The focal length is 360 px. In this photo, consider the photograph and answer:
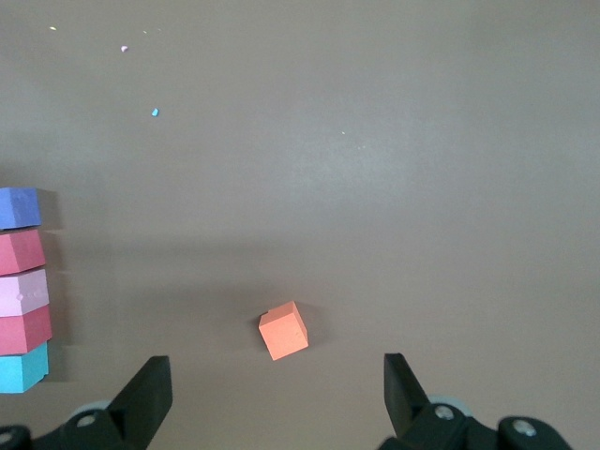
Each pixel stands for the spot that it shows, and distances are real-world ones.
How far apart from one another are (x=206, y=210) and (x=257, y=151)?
12.8 cm

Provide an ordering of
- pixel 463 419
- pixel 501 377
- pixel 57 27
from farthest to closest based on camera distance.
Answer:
pixel 501 377 > pixel 57 27 > pixel 463 419

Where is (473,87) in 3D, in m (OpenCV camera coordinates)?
(0.282, -0.228, 0.591)

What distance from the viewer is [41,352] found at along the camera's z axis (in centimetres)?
59.7

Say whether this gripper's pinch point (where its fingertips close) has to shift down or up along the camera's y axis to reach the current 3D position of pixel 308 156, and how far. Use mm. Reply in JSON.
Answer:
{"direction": "up", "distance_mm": 175}

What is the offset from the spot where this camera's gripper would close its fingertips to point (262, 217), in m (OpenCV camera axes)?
(-0.056, -0.074, 0.439)

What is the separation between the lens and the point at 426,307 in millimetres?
624

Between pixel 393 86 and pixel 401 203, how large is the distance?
0.628ft

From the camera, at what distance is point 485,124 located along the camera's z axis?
0.60m

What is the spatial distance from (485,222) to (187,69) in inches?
21.78

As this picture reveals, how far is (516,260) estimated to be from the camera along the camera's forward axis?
0.62m

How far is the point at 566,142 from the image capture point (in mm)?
603

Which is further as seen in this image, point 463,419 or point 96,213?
point 96,213

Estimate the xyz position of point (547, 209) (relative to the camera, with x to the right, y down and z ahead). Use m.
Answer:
(0.417, -0.029, 0.613)

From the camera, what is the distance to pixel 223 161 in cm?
59.3

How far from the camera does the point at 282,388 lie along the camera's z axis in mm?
631

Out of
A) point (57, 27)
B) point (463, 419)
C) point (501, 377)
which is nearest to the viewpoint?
point (463, 419)

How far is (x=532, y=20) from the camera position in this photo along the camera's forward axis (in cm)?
58.3

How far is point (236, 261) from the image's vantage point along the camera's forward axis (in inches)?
23.94

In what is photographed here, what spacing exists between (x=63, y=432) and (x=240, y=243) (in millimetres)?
510

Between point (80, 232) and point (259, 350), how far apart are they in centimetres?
35.8

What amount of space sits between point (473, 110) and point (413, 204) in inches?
7.23

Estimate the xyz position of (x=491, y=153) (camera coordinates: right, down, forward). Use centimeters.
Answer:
(31.6, -12.2, 60.2)

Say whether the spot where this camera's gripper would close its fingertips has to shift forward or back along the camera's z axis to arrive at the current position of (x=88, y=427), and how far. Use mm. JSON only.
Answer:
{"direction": "back", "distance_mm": 65}

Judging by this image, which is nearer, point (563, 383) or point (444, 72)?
point (444, 72)

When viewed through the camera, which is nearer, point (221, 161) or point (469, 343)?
point (221, 161)

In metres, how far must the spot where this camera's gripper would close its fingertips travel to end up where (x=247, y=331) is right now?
0.48
